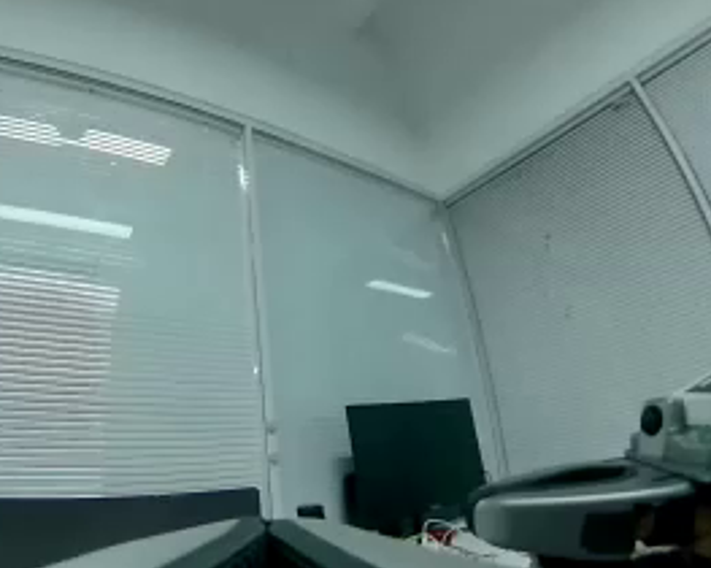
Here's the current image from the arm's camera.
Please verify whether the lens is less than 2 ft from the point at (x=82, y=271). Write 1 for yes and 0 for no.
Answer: 0
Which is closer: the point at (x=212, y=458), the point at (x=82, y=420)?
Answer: the point at (x=82, y=420)
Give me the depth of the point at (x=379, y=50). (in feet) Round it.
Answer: roughly 10 ft
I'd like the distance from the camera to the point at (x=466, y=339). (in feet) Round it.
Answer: roughly 7 ft
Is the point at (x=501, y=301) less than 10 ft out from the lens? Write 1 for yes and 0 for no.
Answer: 1
